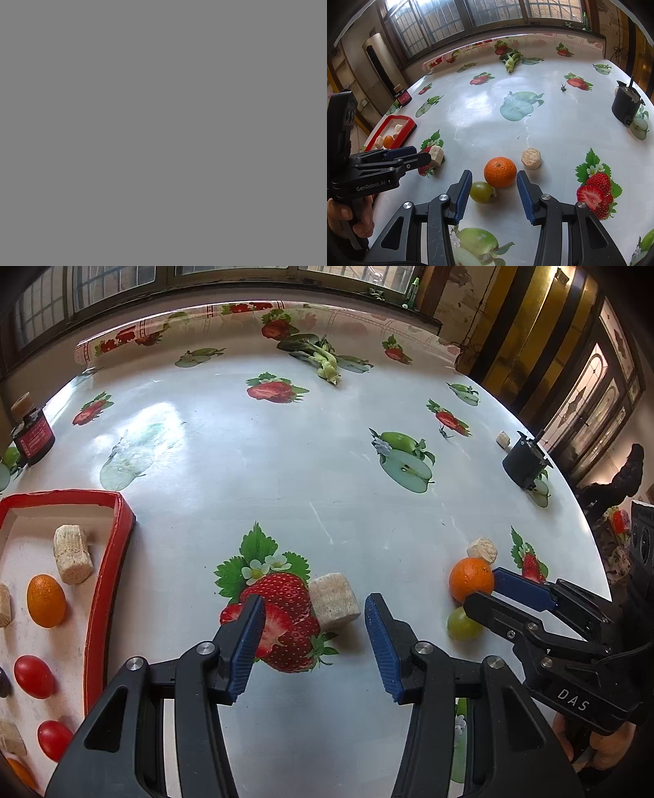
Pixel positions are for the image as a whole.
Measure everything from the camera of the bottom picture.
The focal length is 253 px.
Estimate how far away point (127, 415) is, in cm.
21.3
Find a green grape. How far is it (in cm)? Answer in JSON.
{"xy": [460, 627], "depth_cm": 13.7}
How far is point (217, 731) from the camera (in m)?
0.047
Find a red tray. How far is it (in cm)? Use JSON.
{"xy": [107, 569], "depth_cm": 10.7}
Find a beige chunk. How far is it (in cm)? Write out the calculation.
Pixel: (335, 602)
Edges: (323, 575), (343, 626)
Apparent size = √((343 - 323)² + (626 - 575)²) = 55 px
True size ≈ 3.0 cm
Distance from the camera = focal length · true size / apparent size = 253 · 3.0 / 55 = 13.8 cm
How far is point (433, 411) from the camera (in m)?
0.322
